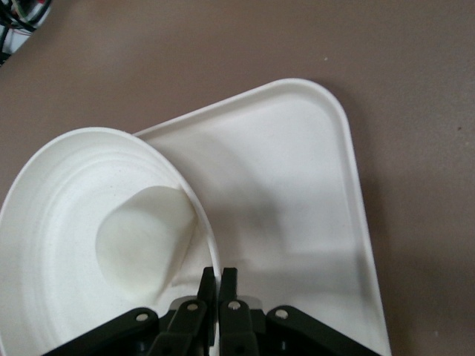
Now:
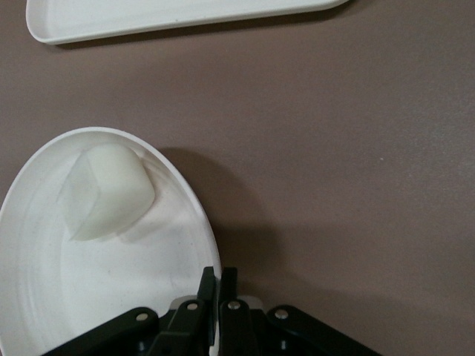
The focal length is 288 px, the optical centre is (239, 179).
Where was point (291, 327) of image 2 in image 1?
on the gripper
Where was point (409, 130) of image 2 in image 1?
out of view
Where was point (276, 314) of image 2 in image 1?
on the gripper
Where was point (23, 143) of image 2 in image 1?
out of view
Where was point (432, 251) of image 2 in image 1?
out of view
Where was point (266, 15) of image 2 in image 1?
out of view
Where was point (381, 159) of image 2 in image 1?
out of view
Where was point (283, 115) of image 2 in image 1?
out of view
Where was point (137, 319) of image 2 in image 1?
on the gripper
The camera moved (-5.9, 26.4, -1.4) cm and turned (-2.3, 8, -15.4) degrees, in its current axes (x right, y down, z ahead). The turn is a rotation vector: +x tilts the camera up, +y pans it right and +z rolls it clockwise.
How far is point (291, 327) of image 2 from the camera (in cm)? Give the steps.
Same point in image 1: it moves with the camera, so can't triangulate
Estimated depth: about 10.1 cm
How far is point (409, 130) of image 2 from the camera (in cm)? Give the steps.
Same point in image 1: out of view, so can't triangulate
Estimated depth: about 16.0 cm
